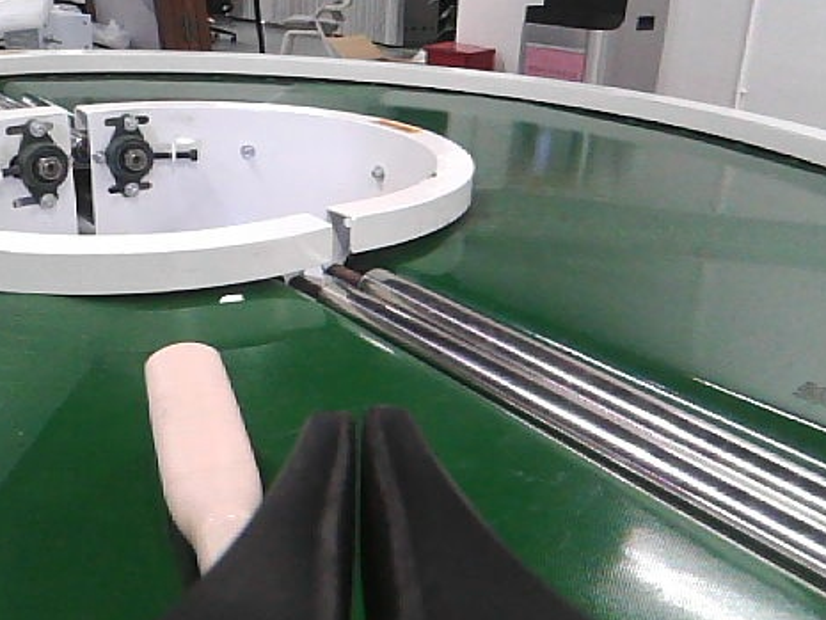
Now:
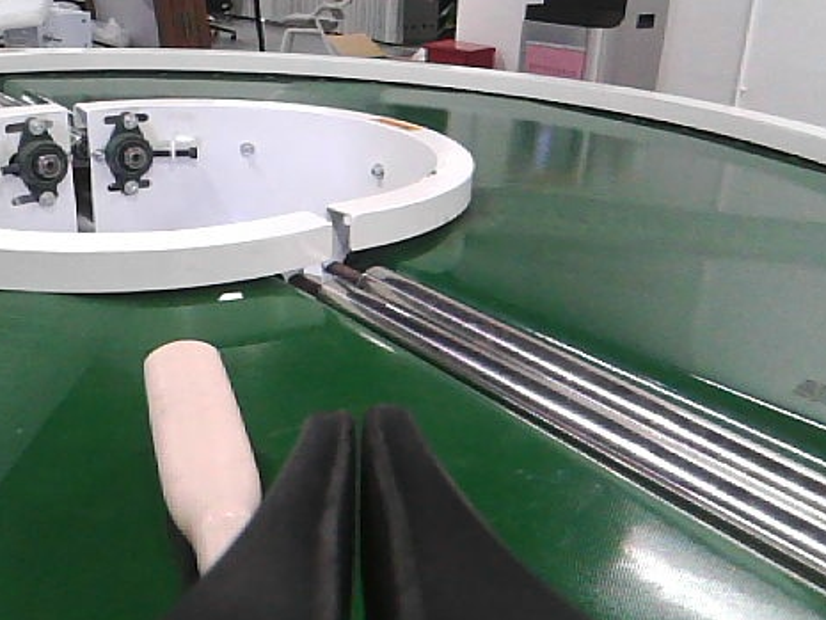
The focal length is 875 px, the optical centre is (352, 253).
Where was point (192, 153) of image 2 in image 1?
[193, 155]
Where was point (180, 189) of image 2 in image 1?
[180, 191]
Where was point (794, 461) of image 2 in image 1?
[793, 462]
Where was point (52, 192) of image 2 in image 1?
[53, 194]
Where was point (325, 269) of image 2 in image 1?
[326, 271]
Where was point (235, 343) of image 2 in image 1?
[235, 345]
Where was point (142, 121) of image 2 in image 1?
[143, 123]
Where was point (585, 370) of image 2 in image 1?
[584, 372]
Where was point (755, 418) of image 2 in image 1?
[755, 420]
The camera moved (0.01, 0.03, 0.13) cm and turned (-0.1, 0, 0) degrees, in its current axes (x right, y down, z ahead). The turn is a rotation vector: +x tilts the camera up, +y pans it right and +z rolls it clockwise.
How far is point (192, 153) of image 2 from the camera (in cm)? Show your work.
Match in image 1: (193, 155)
Lens distortion: small
Without the rotation = (193, 155) rotated by (0.1, 0, 0) degrees = (193, 153)
Parallax in x = 193 − 192 = 1 px, too small to triangulate
Depth ≈ 117.3 cm
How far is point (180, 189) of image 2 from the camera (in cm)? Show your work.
Match in image 1: (180, 191)
Lens distortion: small
Without the rotation = (180, 191) rotated by (0.1, 0, 0) degrees = (180, 189)
Parallax in x = 180 − 180 = 0 px, too small to triangulate
Depth ≈ 118.2 cm
